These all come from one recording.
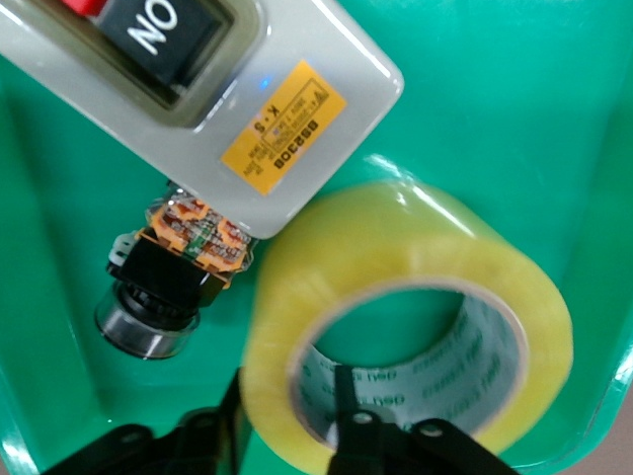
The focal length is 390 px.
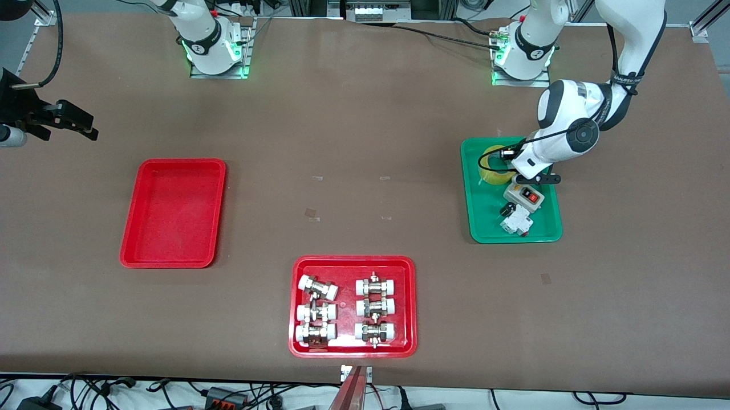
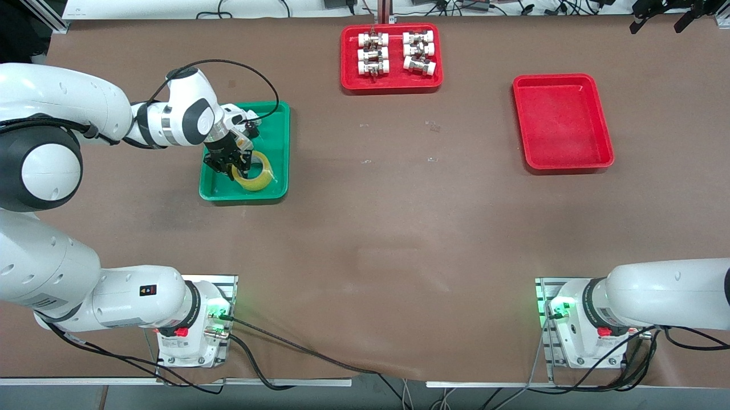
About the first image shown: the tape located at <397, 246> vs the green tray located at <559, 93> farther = the green tray
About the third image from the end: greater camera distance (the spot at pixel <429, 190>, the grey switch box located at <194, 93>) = the spot at pixel <429, 190>
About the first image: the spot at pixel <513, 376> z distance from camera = 0.128 m
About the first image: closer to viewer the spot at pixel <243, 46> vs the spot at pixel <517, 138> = the spot at pixel <243, 46>
